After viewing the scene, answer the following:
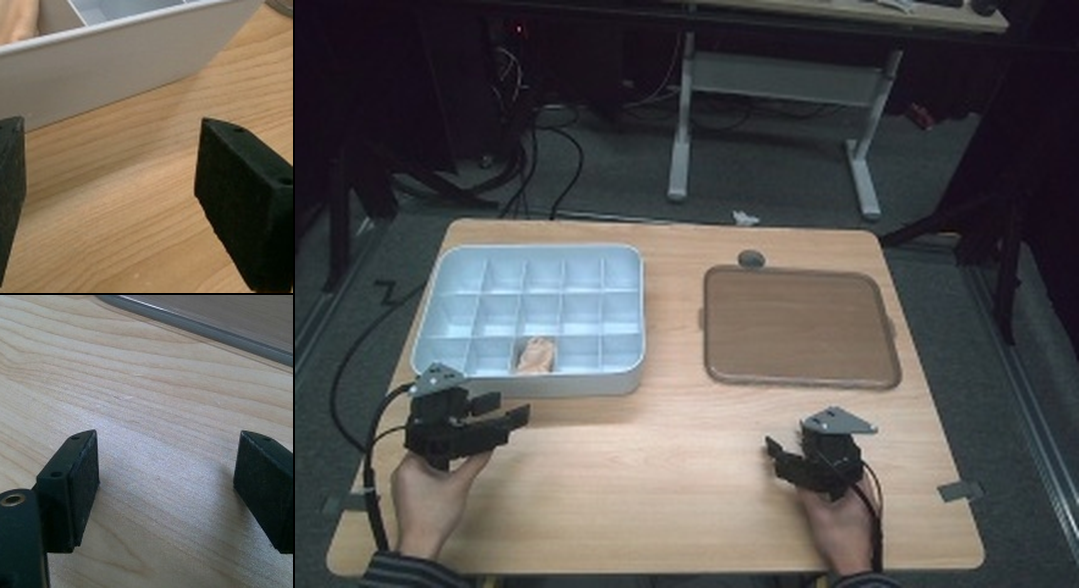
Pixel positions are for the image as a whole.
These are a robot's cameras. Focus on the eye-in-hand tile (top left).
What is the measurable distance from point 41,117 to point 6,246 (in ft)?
0.363

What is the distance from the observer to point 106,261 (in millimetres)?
178

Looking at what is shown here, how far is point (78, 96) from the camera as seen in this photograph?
0.180m

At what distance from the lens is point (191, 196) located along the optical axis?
21.4 cm

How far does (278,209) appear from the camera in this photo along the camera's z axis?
75 millimetres

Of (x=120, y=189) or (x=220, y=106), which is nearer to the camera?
(x=120, y=189)

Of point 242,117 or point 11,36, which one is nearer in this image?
point 11,36

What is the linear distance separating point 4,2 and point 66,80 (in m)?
0.051

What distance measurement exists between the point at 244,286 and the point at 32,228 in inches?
4.20

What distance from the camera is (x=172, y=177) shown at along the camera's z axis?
0.215 metres

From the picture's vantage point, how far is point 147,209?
199mm

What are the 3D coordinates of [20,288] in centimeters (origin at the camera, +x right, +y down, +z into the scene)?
(-5.3, 6.0, 15.7)

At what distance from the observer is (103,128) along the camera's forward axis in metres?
0.212

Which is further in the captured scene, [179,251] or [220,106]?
[220,106]

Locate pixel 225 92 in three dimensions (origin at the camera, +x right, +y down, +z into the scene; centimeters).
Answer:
(5.0, -3.6, 26.4)

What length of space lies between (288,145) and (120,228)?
5.19 inches

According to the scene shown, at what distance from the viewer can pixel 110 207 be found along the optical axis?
0.628 feet
